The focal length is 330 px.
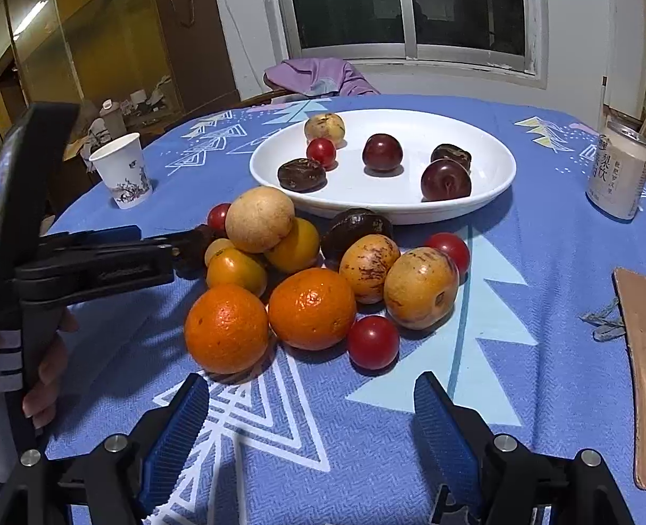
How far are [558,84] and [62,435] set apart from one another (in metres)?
1.649

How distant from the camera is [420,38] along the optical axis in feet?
3.732

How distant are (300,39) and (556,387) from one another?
1648 millimetres

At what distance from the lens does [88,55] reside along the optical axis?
1.152 meters

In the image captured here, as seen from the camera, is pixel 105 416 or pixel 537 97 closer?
pixel 105 416

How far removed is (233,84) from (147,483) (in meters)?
1.620

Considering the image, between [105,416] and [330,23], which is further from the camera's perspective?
[330,23]

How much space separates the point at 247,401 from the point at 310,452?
4.3cm

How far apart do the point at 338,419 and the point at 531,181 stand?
310mm

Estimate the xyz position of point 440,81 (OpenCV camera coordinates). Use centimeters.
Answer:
(48.9, -76.3, 116.1)

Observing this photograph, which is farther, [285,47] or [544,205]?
[285,47]

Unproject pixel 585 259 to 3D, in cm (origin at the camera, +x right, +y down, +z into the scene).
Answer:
(20.8, -0.8, 19.9)

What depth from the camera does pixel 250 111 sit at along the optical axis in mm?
608

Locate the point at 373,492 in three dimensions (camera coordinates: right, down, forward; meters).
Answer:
(0.022, 0.097, 0.113)

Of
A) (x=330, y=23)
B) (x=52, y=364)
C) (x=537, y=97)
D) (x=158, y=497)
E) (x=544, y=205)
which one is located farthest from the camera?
(x=330, y=23)

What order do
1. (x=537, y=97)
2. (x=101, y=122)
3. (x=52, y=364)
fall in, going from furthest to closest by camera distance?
(x=101, y=122)
(x=537, y=97)
(x=52, y=364)

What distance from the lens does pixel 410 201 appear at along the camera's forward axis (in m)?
0.265

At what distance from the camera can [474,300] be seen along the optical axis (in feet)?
0.617

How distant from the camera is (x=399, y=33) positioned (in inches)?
45.84

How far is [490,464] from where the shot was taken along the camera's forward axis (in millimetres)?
63

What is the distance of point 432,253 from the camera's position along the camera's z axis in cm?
16.3

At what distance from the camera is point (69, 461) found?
5.8cm

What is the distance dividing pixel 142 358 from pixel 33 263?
101 mm
